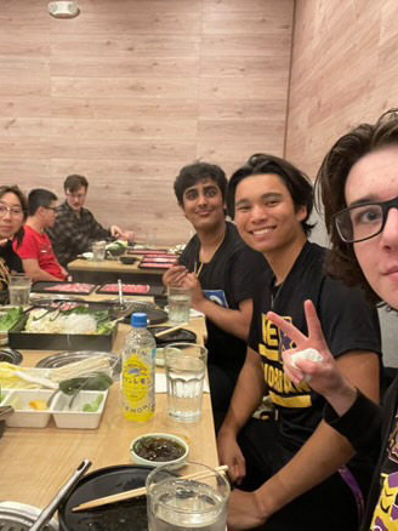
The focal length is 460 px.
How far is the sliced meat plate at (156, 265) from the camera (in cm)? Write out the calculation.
Edges: (138, 264), (171, 266)
Physical size ≈ 27.4 cm
Apparent size = sqrt((171 - 138)^2 + (266 - 264)^2) = 33 px
Depth = focal length * physical size / apparent size = 460 * 27.4 / 33 = 381.9 cm
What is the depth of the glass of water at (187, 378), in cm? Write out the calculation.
Edges: (184, 343), (186, 423)
Physical size ≈ 20.8 cm
Apparent size = sqrt((186 - 184)^2 + (423 - 343)^2) = 80 px
Depth = focal length * physical size / apparent size = 460 * 20.8 / 80 = 119.6 cm
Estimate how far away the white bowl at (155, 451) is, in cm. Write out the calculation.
Edges: (130, 449), (189, 449)
Physical size ≈ 12.2 cm
Apparent size = 189 - 130 = 59 px
Depth = focal length * physical size / apparent size = 460 * 12.2 / 59 = 95.1 cm
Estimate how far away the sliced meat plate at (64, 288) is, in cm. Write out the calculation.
Edges: (31, 288), (95, 288)
Physical size ≈ 36.7 cm
Apparent size = 95 - 31 = 64 px
Depth = focal length * physical size / apparent size = 460 * 36.7 / 64 = 263.8 cm
